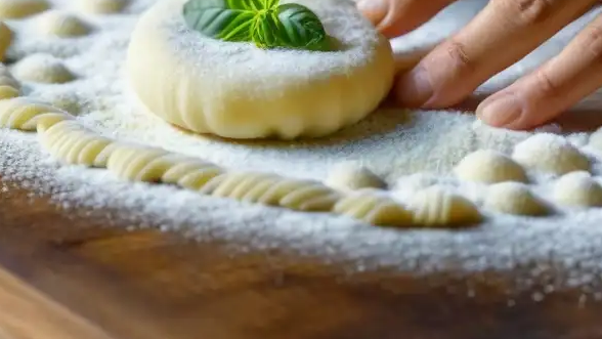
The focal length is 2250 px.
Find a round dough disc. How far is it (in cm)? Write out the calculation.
Pixel: (259, 74)
Endpoints: (127, 70), (391, 74)
Span in pixels = √((391 - 127)² + (74 - 70)²) = 264 px
Real span ≈ 10.4 cm
Distance = focal length × real span / span in pixels = 2250 × 10.4 / 264 = 88.6 cm
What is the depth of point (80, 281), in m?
0.789
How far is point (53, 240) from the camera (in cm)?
81.2
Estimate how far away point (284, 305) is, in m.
0.775
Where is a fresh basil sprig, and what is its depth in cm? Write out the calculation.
Pixel: (255, 14)
Endpoints: (184, 3), (326, 32)
Span in pixels = √((326 - 184)² + (32 - 3)²) = 145 px
Real span ≈ 5.8 cm
Distance = focal length × real span / span in pixels = 2250 × 5.8 / 145 = 90.0 cm
